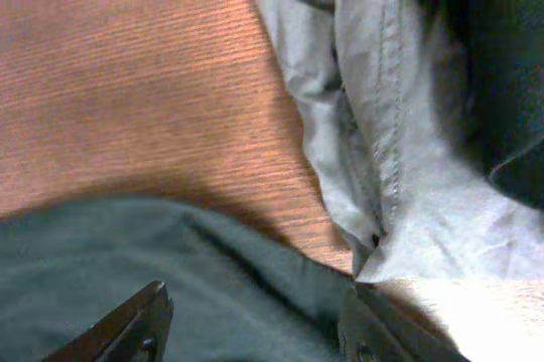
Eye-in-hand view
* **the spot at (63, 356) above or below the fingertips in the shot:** Below.
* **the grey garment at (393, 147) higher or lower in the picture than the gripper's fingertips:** Higher.
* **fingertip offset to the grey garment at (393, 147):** 51 millimeters right, 32 millimeters up, 43 millimeters forward.
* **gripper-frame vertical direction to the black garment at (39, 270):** Down.
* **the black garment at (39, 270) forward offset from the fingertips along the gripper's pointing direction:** 80 millimeters.
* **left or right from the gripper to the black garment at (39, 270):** Left.
